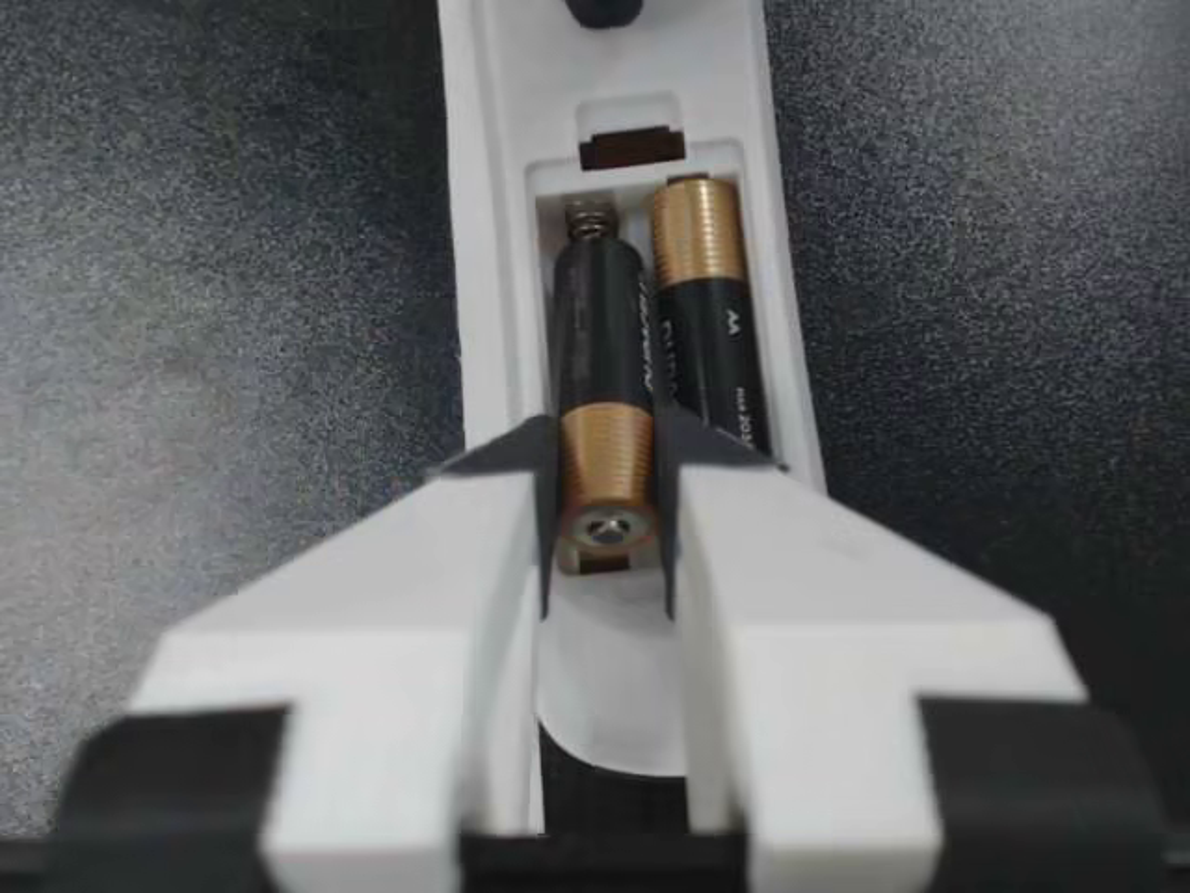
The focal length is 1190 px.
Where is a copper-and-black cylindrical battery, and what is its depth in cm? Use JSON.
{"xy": [703, 296], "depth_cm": 17.3}
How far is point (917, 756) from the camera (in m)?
0.060
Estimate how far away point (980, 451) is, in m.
0.190
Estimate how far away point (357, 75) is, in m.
0.209
